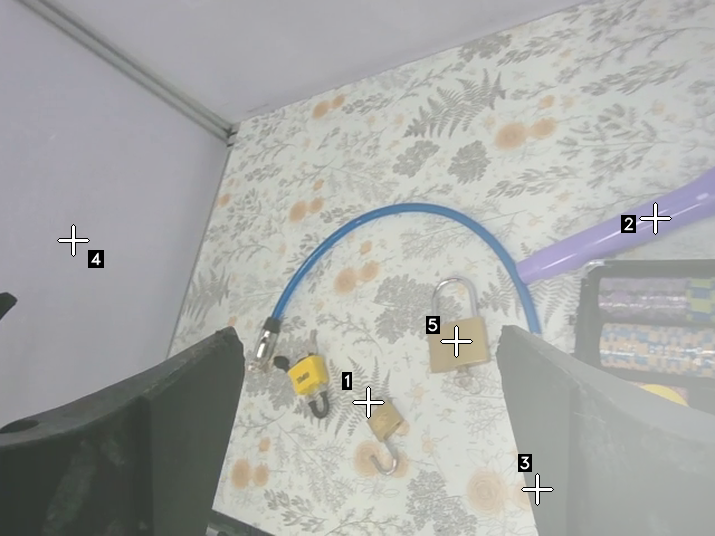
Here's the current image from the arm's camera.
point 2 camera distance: 43.1 centimeters.
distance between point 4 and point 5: 69.2 centimeters.
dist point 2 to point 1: 36.8 centimeters.
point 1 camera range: 58.7 centimeters.
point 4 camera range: 84.5 centimeters.
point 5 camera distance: 52.3 centimeters.
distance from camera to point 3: 11.1 centimeters.
